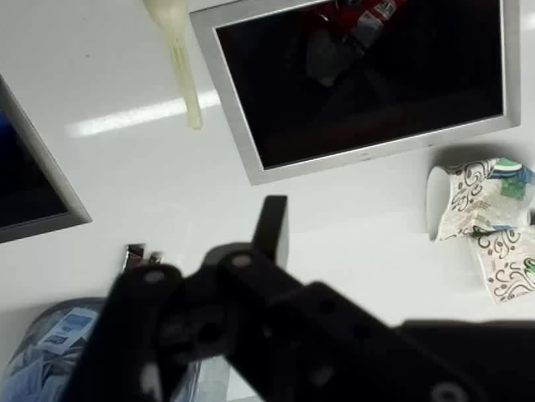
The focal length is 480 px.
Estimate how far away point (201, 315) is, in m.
0.111
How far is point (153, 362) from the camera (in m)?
0.085
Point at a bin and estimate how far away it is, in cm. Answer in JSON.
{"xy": [510, 32], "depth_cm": 44.8}
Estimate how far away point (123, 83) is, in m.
0.453
